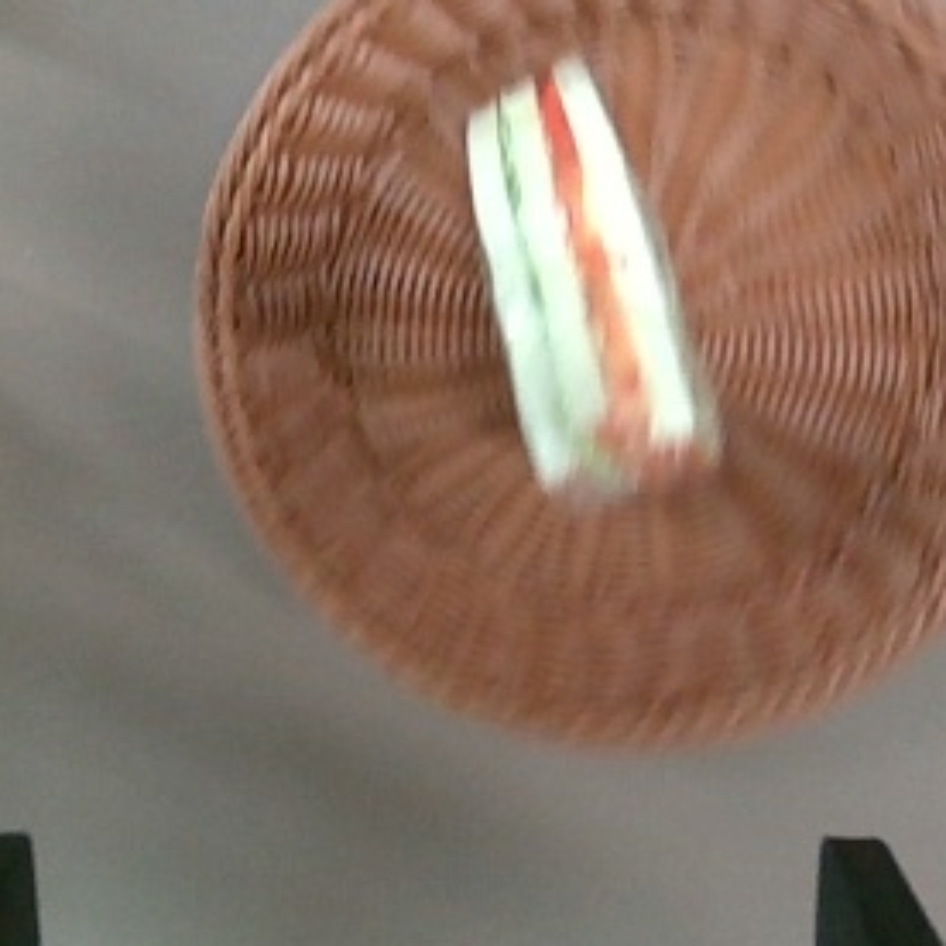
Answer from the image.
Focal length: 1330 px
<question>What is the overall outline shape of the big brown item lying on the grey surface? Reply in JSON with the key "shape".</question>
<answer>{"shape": "round"}</answer>
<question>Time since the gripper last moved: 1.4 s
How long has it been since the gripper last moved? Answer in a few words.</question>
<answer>1.4 s</answer>
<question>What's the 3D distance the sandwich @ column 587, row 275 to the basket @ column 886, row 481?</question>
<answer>0.156m</answer>
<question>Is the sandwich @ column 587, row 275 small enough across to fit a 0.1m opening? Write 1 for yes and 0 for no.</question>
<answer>1</answer>
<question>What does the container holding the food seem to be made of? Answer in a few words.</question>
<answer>Woven wicker or a wicker-like material</answer>
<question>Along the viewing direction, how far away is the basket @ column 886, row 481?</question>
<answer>0.484m</answer>
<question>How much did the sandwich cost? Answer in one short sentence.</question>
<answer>I can't tell the sandwich's price from the photo.</answer>
